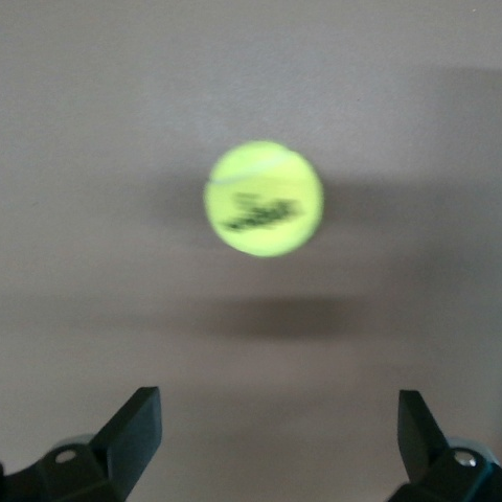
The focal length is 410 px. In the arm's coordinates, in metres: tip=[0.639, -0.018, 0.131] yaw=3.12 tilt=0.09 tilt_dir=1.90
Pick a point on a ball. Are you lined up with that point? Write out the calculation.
Ball: pixel (264, 199)
Where the gripper would land: (287, 298)
Gap right in the image: about -0.009 m
Gap up in the image: about 0.077 m
Image right, in the arm's axes = (cos(yaw), sin(yaw)) = (cos(3.12), sin(3.12)) = (-1.000, 0.022)
Image up, in the arm's axes = (-sin(yaw), cos(yaw)) = (-0.022, -1.000)
Move = gap right * image right + gap up * image up = -0.009 * (-1.000, 0.022) + 0.077 * (-0.022, -1.000) = (0.007, -0.077) m
Goal = tip + move = (0.639, -0.018) + (0.007, -0.077) = (0.646, -0.095) m
Distance to move = sqrt(0.007^2 + (-0.077)^2) = 0.077 m
Lined up (within 0.02 m)? 0.077 >= 0.02, so no
